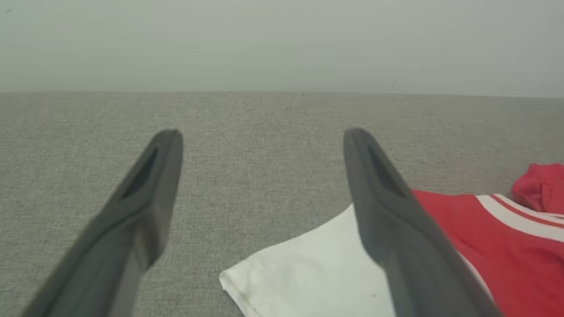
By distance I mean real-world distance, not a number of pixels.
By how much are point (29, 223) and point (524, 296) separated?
0.993ft

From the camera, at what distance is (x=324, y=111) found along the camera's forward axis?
1.420ft

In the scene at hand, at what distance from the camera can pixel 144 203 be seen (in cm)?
8.0

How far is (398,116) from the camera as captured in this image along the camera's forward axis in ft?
1.431

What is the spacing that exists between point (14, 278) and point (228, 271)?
126mm

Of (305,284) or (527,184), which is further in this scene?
(527,184)

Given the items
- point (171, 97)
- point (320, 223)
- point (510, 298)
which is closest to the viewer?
point (510, 298)

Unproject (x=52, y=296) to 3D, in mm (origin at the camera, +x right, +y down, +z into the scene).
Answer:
(-35, 21, 64)

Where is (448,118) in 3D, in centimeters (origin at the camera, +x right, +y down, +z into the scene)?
(17.8, -4.3, 43.6)

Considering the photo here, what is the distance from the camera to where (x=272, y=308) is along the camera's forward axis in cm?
23.7

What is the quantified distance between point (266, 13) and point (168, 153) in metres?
0.526

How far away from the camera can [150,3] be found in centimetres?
55.1

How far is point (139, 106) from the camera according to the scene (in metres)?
0.427

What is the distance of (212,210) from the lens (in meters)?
0.295

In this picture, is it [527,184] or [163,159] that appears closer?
[163,159]

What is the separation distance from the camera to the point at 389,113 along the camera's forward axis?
0.438 meters

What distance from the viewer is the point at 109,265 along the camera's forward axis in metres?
0.070

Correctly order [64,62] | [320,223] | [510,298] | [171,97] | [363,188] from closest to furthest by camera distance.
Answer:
[363,188]
[510,298]
[320,223]
[171,97]
[64,62]

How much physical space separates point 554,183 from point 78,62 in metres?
0.606

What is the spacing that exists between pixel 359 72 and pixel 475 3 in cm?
20.2

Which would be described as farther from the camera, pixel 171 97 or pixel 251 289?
pixel 171 97

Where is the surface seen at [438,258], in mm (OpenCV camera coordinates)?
(26, 17, 71)

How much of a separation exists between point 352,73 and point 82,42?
41.2 cm
